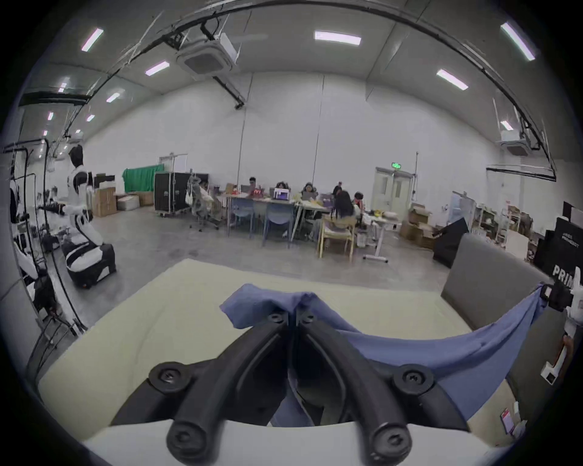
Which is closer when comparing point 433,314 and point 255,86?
point 433,314

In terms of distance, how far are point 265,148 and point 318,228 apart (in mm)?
3745

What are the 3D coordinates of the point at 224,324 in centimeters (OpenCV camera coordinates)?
(-29.1, 39.5, 65.0)

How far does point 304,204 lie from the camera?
131.90 inches

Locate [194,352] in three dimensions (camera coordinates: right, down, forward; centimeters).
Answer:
(-35.9, 43.9, 47.1)

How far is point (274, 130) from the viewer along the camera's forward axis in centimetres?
511.5

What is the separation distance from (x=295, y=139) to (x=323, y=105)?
5.248 feet

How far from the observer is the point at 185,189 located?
14.598 feet

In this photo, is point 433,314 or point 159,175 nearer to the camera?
point 433,314

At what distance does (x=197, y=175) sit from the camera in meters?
5.38

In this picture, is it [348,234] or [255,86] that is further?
[255,86]

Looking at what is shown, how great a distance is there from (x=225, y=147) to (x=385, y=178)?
5767 mm

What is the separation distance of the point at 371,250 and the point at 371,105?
16.469 ft

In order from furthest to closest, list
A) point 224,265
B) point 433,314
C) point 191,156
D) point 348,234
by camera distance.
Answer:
point 191,156
point 348,234
point 224,265
point 433,314

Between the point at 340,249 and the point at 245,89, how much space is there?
6.40 metres

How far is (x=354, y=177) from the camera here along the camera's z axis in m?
5.29

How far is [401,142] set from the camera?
15.481ft

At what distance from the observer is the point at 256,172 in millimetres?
5568

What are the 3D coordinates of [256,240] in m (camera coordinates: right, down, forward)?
(-0.672, 0.120, 3.267)

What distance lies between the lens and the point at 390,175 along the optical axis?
17.053ft

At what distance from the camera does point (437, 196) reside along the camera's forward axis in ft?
16.47

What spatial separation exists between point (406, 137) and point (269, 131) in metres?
4.84

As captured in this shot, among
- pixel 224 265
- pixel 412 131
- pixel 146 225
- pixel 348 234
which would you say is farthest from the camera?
pixel 412 131
